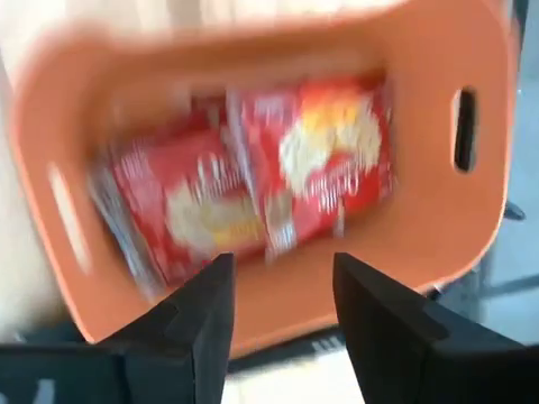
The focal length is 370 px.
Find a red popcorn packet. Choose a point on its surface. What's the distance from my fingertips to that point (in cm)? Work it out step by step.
Where the fingertips would meet: pixel (288, 266), depth ≈ 10.9 cm
Red popcorn packet: pixel (309, 127), depth ≈ 26.5 cm
Ahead = object depth − fingertip depth = 26.5 − 10.9 = 15.6 cm
Right of the fingertips ≈ 3.1 cm
Down from the fingertips ≈ -7.5 cm
Straight-line distance = √(ahead² + right² + down²) = √(15.6² + 3.1² + (-7.5)²) = 17.6 cm
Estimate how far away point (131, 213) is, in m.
0.24
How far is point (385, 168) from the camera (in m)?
0.31
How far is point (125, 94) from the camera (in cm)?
27.0
